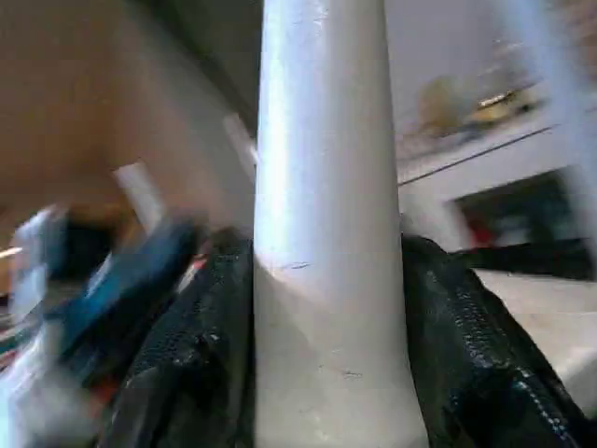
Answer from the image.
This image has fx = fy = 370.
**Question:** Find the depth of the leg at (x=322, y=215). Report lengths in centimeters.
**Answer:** 8.2

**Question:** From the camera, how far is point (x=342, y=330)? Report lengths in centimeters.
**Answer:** 7.6

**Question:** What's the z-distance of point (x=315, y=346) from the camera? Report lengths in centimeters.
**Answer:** 7.6

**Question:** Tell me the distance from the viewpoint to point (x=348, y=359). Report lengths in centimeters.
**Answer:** 7.6

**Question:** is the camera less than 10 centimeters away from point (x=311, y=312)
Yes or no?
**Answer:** Yes.

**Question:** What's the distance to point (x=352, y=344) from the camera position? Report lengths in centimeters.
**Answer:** 7.6

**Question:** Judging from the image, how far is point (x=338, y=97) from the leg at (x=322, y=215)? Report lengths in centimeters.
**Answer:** 3.0

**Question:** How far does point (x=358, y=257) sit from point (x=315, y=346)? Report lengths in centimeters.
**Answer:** 2.1

